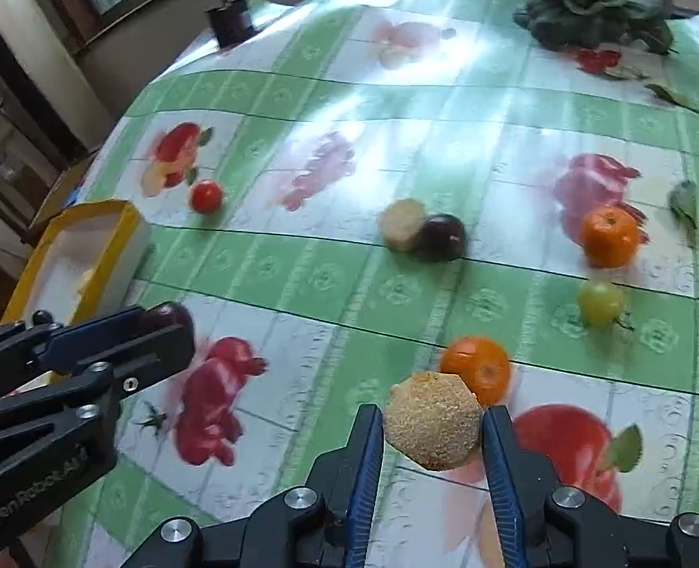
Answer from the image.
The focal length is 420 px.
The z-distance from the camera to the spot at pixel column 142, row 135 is 43.9 cm.
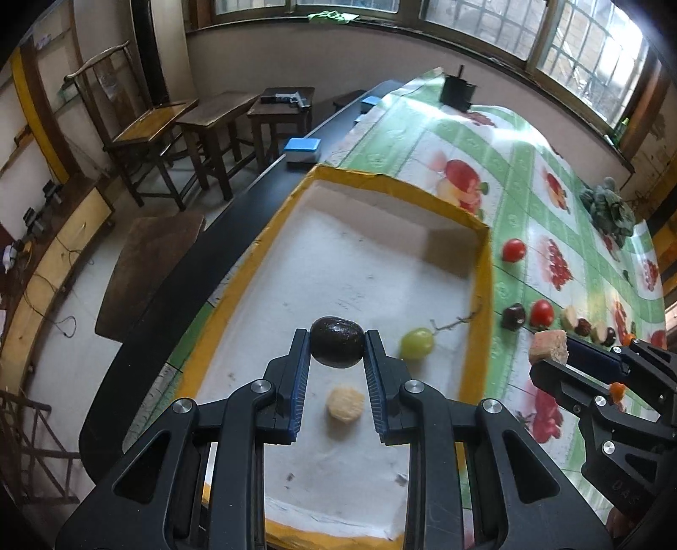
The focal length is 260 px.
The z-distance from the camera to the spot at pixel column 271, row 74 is 109.6 cm.
